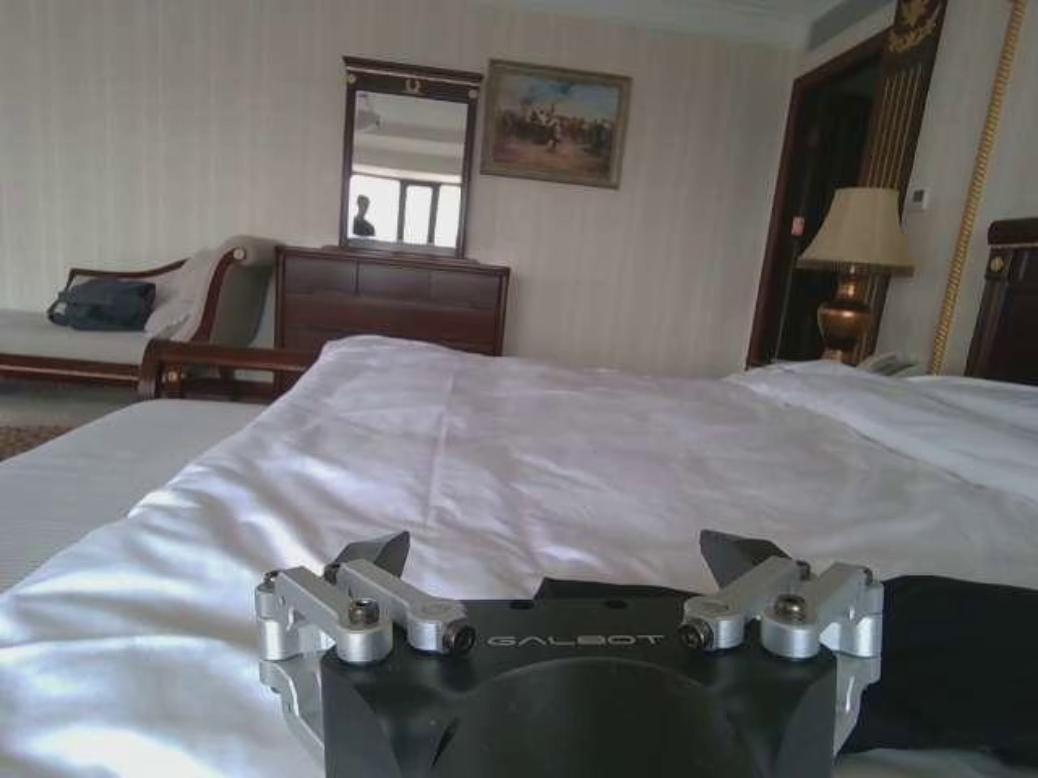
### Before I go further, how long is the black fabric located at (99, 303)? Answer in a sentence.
I'd say 48 centimetres.

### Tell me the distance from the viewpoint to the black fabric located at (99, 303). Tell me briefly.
Estimated at 300 centimetres.

